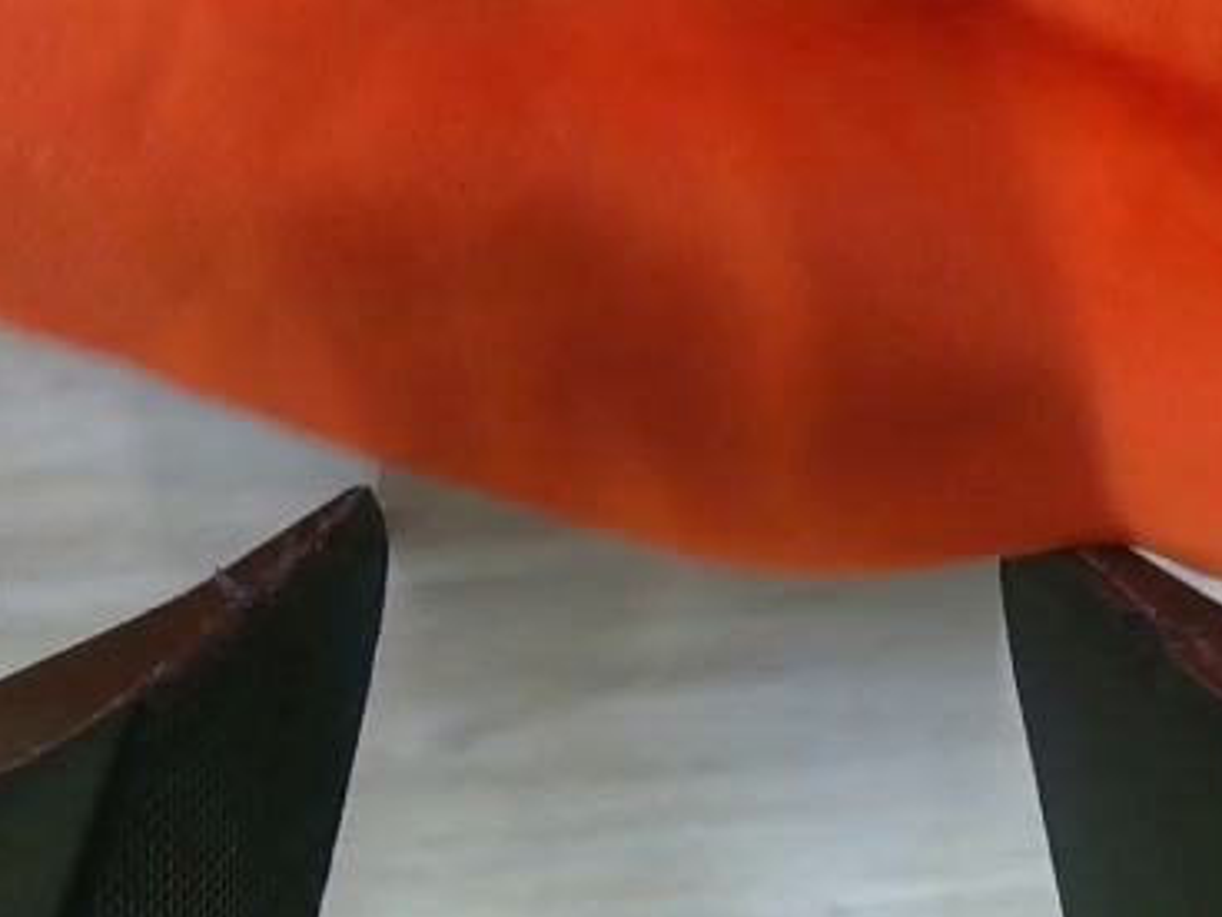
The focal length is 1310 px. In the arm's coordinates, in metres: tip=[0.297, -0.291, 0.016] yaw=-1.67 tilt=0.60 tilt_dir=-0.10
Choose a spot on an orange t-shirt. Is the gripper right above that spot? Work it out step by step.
Orange t-shirt: pixel (765, 68)
Where the gripper would land: (704, 535)
Gap right in the picture ≈ 0.007 m
Gap up in the picture ≈ 0.052 m
Picture right, in the arm's axes = (cos(yaw), sin(yaw)) = (cos(-1.67), sin(-1.67)) = (-0.099, -0.995)
Picture up, in the arm's axes = (-sin(yaw), cos(yaw)) = (0.995, -0.099)
Move = gap right · picture right + gap up · picture up = 0.007 · (-0.099, -0.995) + 0.052 · (0.995, -0.099) = (0.051, -0.012) m
Target = tip + move = (0.297, -0.291) + (0.051, -0.012) = (0.348, -0.303) m
Length of the move = √(0.051² + (-0.012)²) = 0.052 m
Lined up (within 0.02 m)? 0.052 ≥ 0.02, so no
